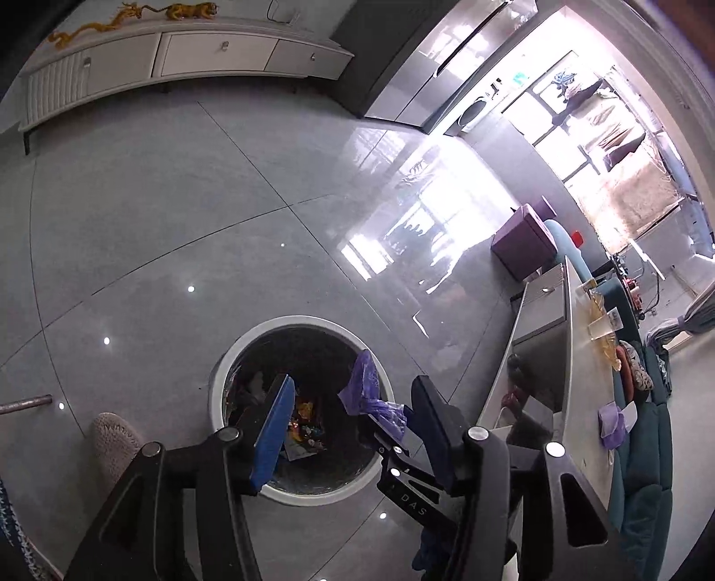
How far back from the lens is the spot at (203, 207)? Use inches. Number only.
25.4
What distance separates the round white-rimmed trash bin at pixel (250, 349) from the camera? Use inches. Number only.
12.7
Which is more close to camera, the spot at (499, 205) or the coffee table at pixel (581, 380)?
coffee table at pixel (581, 380)
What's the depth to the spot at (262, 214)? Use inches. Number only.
29.1
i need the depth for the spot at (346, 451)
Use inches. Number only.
15.1
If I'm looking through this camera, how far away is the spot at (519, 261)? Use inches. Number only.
56.0
